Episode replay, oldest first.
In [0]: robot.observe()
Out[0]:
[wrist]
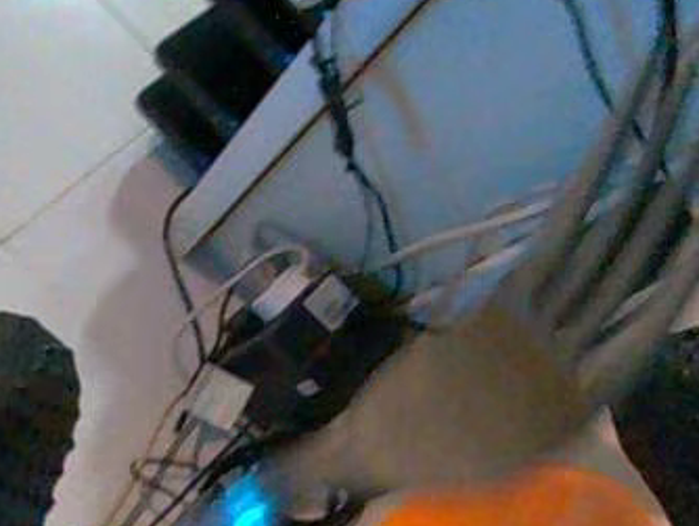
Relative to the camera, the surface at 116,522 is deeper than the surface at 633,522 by 58.7 cm.
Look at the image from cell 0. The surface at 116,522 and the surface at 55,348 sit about 75.4 cm from each other.
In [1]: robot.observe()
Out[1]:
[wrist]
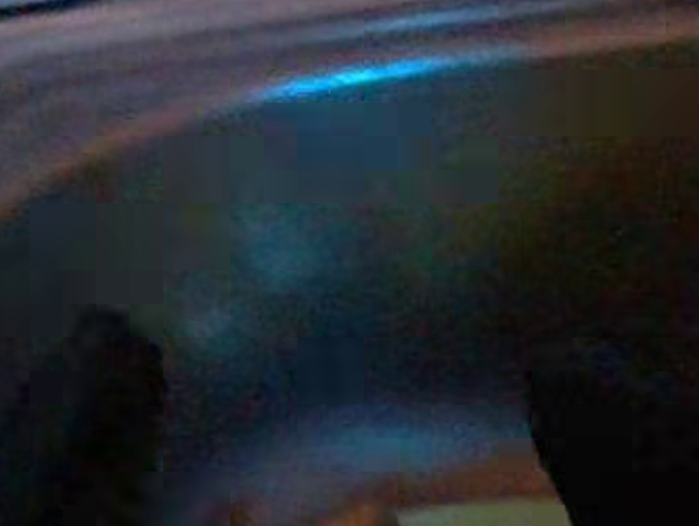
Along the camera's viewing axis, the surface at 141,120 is 26.8 cm out.
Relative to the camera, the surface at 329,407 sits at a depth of 32.7 cm.
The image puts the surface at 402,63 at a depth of 26.7 cm.
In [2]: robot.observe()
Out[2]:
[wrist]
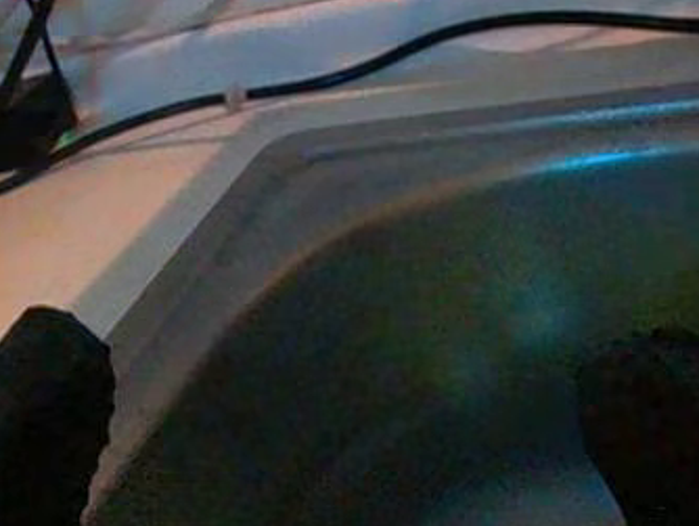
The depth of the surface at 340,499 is 30.1 cm.
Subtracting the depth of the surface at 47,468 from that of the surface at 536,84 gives 26.8 cm.
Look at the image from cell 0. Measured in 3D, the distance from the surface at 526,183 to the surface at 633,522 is 37.5 cm.
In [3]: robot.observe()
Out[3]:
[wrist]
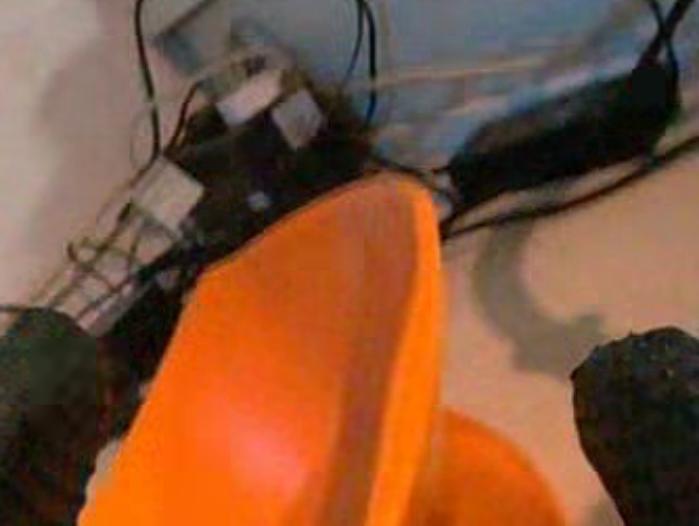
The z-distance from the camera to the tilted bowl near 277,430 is 30.1 cm.
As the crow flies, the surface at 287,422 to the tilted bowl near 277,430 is 0.6 cm.
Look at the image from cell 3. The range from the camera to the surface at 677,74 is 44.9 cm.
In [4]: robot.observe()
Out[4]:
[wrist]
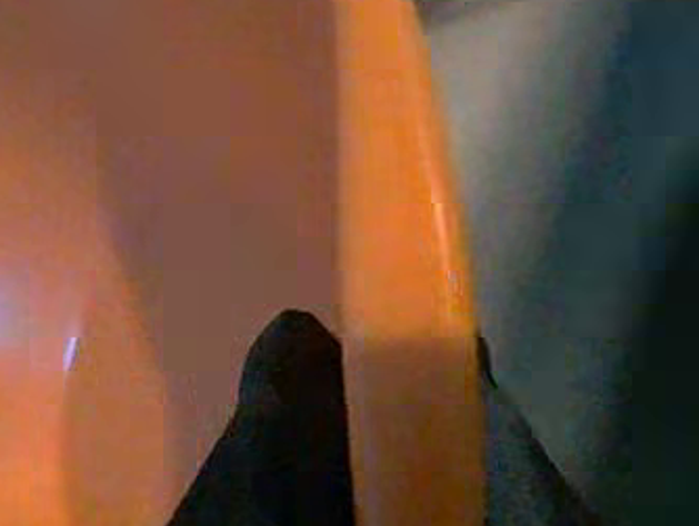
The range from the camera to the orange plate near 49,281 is 19.1 cm.
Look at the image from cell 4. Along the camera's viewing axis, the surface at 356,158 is 6.5 cm out.
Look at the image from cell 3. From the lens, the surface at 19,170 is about 77.6 cm away.
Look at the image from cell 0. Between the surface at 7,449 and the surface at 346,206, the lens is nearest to the surface at 7,449.
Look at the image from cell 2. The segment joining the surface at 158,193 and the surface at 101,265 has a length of 5.3 cm.
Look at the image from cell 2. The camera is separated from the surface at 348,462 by 30.2 cm.
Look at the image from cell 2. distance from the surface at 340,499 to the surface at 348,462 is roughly 1.4 cm
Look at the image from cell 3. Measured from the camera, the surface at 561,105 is 50.6 cm away.
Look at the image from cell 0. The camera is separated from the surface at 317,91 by 59.9 cm.
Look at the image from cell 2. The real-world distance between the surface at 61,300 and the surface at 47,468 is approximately 24.0 cm.
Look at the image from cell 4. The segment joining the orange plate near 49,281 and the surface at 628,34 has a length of 21.1 cm.
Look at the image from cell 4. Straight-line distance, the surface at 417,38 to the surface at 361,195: 1.4 cm.
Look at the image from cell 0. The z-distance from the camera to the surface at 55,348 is 9.3 cm.
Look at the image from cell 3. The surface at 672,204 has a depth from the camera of 40.6 cm.
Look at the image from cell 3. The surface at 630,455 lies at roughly 9.4 cm from the camera.
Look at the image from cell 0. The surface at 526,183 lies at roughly 55.0 cm from the camera.
